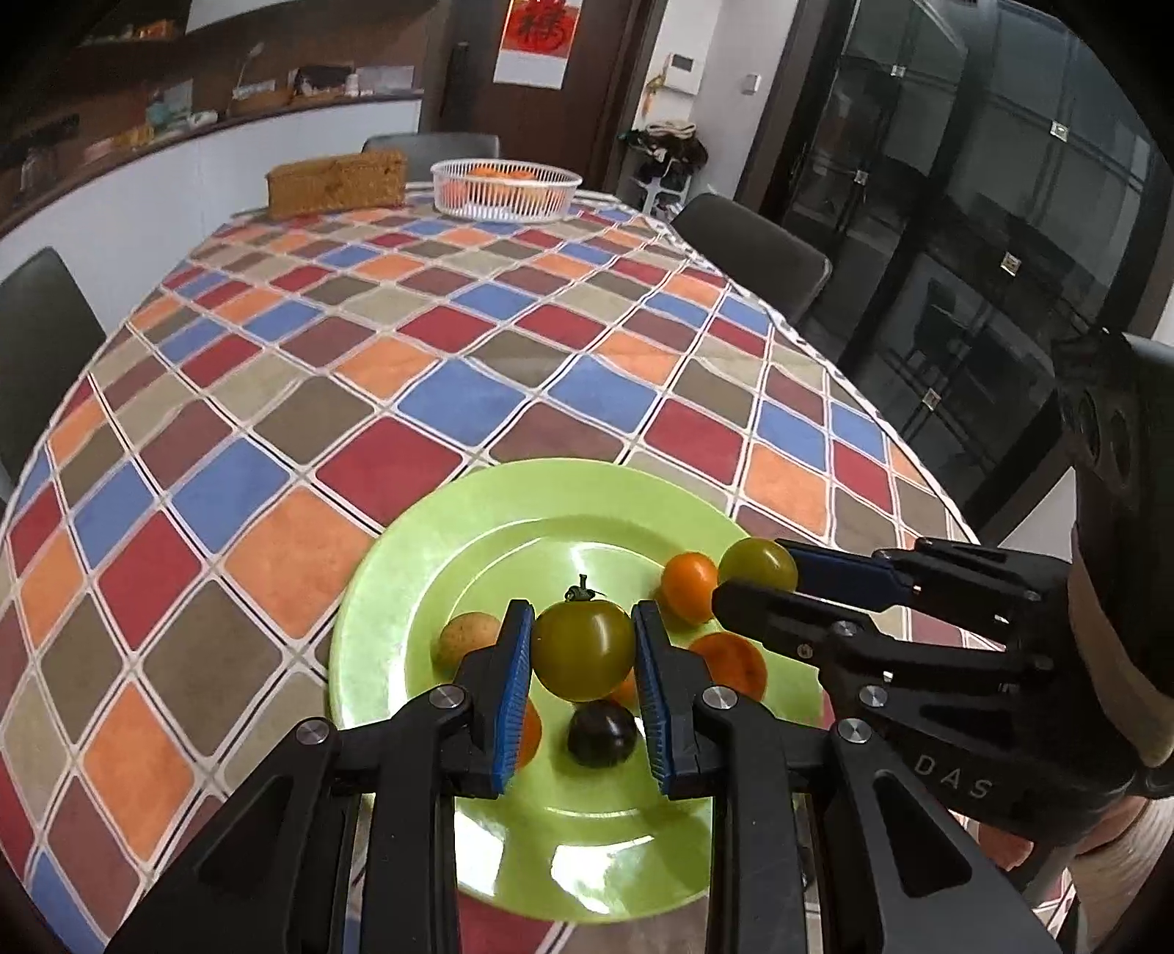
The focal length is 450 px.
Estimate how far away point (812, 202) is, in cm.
129.9
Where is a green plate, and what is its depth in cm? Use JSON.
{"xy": [572, 842], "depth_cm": 13.2}
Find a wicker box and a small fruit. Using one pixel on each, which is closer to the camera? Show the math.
Wicker box: at (360, 180), depth: about 55.6 cm
Small fruit: at (690, 574), depth: about 20.1 cm
Depths: 20.1 < 55.6
Closer: small fruit
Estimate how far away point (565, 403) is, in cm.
31.5
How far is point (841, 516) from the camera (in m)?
0.30
